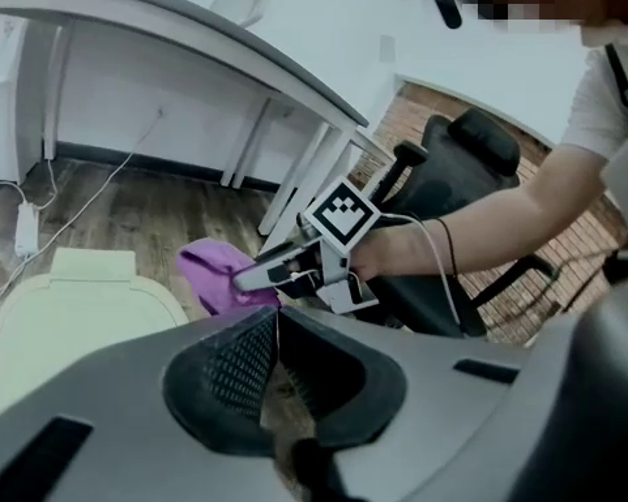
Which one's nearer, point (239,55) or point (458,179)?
Point (239,55)
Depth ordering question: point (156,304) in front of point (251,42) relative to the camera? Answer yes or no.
Yes
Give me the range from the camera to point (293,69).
33.1 centimetres
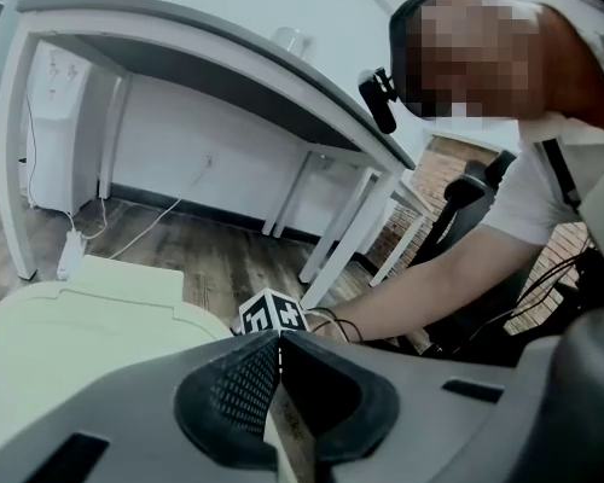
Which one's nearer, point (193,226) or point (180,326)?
Point (180,326)
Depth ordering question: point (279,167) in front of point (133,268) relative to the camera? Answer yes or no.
No
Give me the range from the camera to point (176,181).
92.3 centimetres
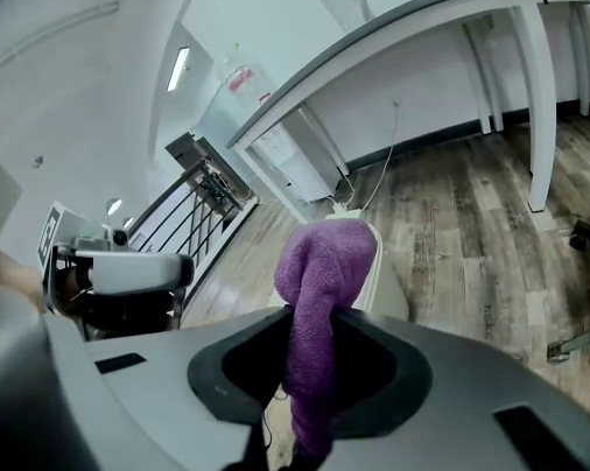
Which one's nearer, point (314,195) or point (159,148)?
Point (314,195)
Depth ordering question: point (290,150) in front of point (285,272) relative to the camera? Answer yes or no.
No
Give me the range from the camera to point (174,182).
195.1 centimetres
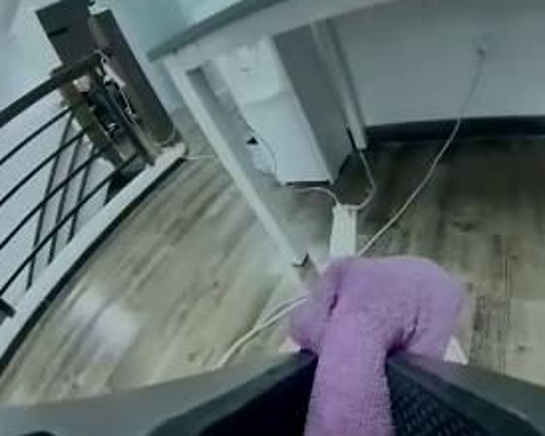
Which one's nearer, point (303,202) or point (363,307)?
Point (363,307)
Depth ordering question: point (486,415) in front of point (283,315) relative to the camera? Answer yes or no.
Yes
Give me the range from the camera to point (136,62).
215.4 centimetres
